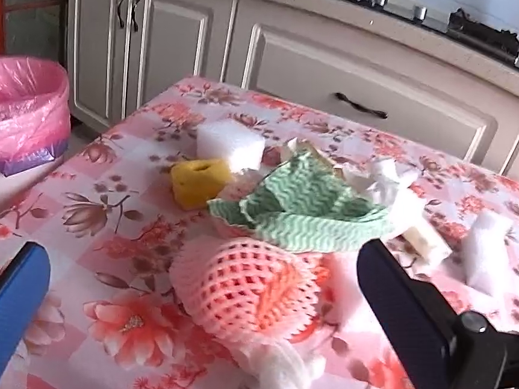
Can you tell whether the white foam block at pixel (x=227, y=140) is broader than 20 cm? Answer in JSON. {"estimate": false}
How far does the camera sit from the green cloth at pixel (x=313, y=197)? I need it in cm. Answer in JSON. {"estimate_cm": 30.3}
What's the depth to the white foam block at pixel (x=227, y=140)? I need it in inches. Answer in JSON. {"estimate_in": 17.2}
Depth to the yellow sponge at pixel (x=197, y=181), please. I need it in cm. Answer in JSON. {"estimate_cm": 39.7}
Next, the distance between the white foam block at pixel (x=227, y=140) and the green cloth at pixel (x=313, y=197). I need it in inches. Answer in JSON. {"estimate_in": 6.2}
